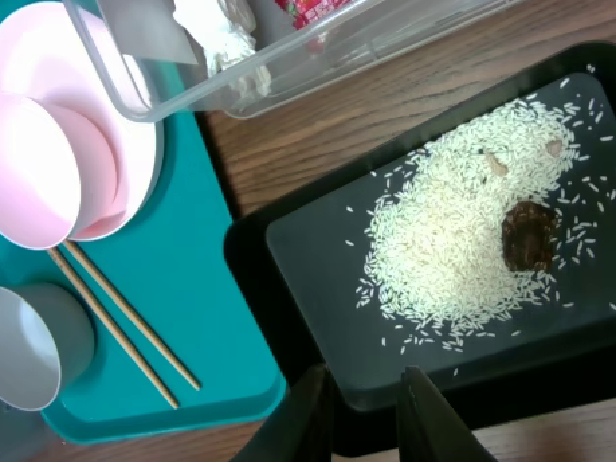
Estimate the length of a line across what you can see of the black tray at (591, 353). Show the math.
True span ≈ 19.2 cm
Edges: (418, 126), (538, 412)
Span in the image = √((538 - 418)² + (412 - 126)²) = 310 px
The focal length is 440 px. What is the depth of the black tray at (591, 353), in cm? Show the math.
Depth = focal length × true span / span in the image = 440 × 19.2 / 310 = 27.3 cm
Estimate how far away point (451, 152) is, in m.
0.278
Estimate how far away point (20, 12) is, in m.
0.336
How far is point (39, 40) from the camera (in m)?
0.350
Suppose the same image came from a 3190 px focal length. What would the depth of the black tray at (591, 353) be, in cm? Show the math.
Depth = focal length × true span / span in the image = 3190 × 19.2 / 310 = 197.6 cm
